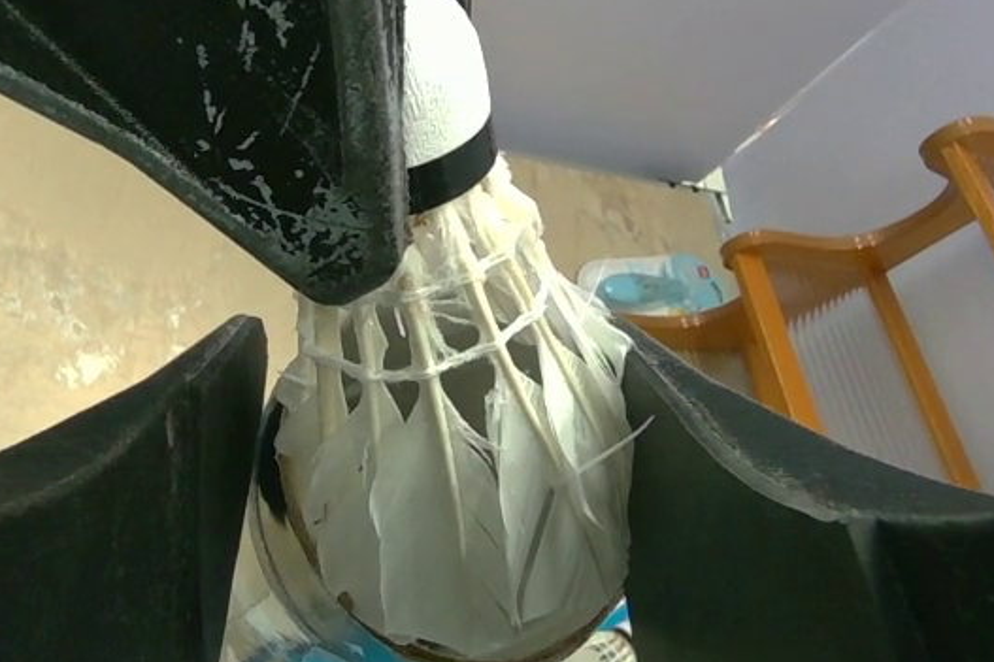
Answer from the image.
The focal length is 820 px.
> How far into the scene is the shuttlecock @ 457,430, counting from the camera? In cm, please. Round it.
10 cm.
